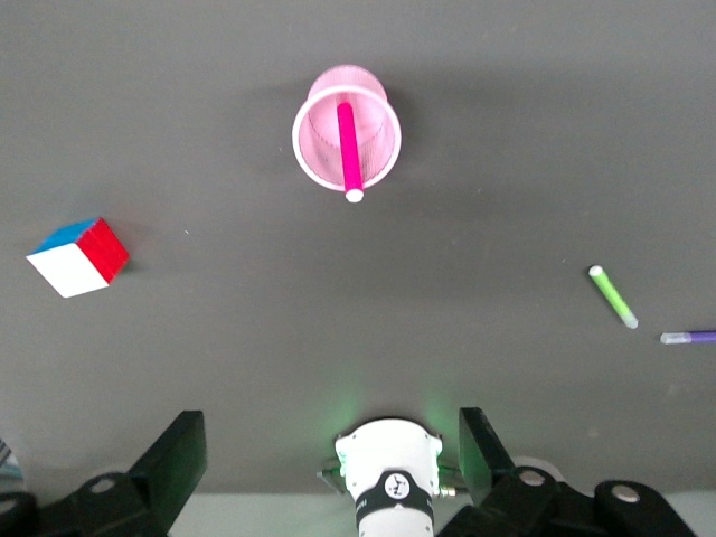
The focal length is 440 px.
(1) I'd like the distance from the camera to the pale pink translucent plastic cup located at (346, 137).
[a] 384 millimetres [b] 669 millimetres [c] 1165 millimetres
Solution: a
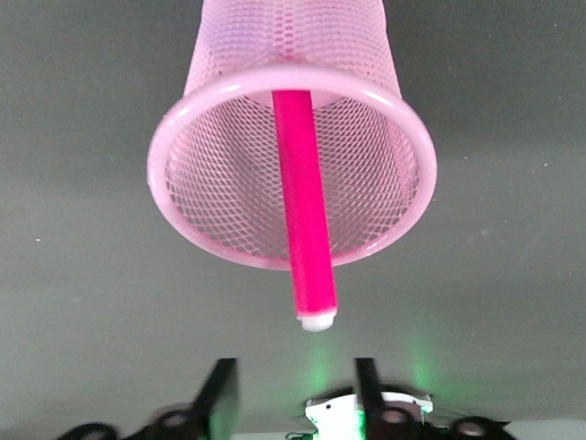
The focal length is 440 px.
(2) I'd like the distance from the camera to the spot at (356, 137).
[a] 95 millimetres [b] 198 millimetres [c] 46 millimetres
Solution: b
